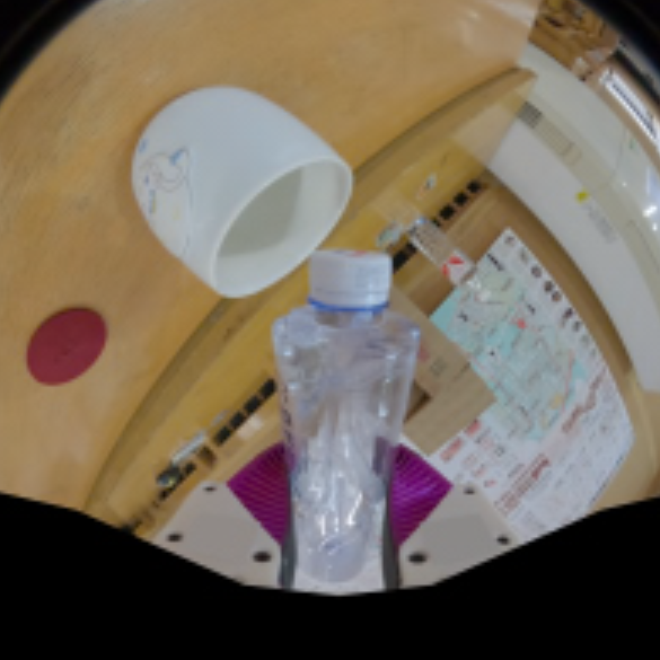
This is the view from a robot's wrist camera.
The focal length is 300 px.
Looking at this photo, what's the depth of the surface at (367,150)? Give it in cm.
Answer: Roughly 30.0 centimeters.
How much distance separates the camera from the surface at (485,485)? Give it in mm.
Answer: Roughly 753 millimeters.
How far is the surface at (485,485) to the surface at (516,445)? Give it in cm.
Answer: Roughly 16.3 centimeters.
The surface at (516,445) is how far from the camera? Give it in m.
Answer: Roughly 0.748 meters.
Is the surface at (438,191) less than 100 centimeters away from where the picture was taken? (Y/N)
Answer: Y.
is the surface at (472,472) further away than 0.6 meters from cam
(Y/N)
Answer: Y.
